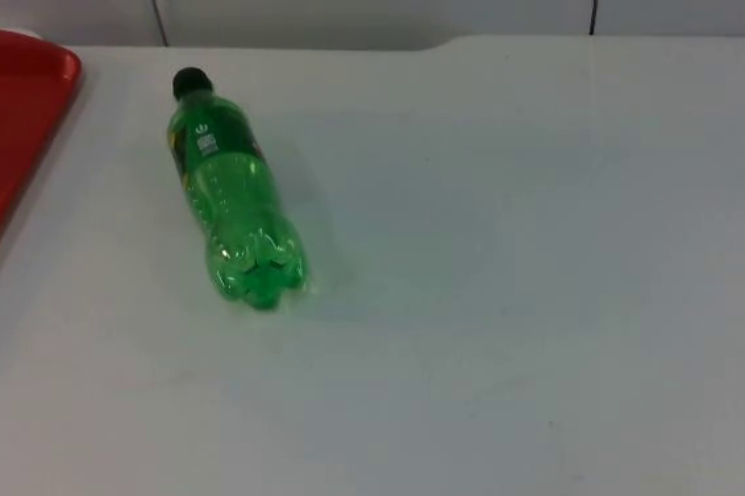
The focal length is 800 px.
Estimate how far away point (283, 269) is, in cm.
51.0
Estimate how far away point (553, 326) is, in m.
0.51
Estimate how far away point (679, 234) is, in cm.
56.2
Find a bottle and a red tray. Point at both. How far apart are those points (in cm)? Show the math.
Bottle: pixel (256, 253), depth ≈ 50.0 cm
Red tray: pixel (33, 73), depth ≈ 70.6 cm
Offset across the image ≈ 29.2 cm
Depth offset = 70.6 - 50.0 = 20.6 cm
Total distance = √(offset across the image² + depth offset²) = √(29.2² + 20.6²) = 35.7 cm
